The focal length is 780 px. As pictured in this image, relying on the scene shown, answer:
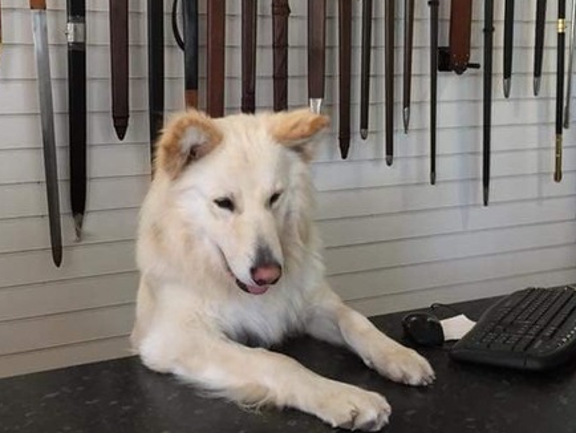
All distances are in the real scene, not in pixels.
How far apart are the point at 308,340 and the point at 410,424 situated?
480 mm

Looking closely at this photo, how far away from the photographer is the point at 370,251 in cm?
337

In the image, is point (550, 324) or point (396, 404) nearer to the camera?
point (396, 404)

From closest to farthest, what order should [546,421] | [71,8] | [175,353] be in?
[546,421] < [175,353] < [71,8]

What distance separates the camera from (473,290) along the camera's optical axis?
369cm

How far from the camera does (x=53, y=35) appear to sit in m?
2.59

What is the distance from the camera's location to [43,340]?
2747 mm

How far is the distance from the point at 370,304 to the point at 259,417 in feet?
7.15

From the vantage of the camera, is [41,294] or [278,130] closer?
[278,130]

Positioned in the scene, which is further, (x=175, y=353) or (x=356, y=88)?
(x=356, y=88)

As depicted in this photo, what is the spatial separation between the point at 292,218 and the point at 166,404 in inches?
21.9

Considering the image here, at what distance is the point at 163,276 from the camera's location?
1647mm

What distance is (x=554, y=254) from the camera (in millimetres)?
3896

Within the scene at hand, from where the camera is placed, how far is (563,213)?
387cm

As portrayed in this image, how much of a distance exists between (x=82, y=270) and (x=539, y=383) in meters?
1.81

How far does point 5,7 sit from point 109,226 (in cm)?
83

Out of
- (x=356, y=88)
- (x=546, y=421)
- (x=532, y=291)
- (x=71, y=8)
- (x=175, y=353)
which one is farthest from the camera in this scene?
(x=356, y=88)

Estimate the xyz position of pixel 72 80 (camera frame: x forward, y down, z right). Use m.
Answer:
(2.55, -0.45, -0.72)

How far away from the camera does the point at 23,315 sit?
2.70 metres

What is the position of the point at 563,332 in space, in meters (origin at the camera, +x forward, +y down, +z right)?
(1.50, 0.21, 0.51)

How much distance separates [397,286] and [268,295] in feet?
6.21

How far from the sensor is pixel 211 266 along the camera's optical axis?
1.62 meters

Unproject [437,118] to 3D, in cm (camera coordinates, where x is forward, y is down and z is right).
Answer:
(342, -43, 65)
